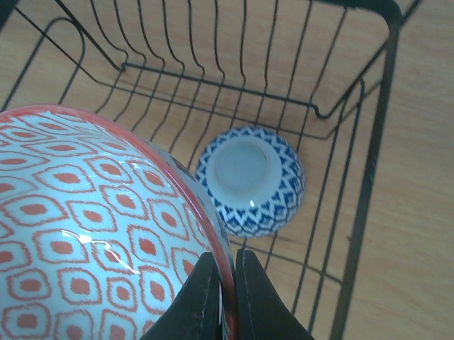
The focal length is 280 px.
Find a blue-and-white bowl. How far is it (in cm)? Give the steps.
Location: (250, 170)
Edge pixels: (226, 131), (282, 226)
Apparent size = √((282 − 226)² + (226 − 131)²) = 110 px
True size ≈ 10.6 cm
Depth = focal length × true size / apparent size = 280 × 10.6 / 110 = 27.0 cm
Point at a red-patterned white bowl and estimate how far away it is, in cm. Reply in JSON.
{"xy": [106, 231], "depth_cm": 12.9}
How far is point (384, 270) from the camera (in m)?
0.284
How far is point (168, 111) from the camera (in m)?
0.355
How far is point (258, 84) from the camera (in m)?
0.352
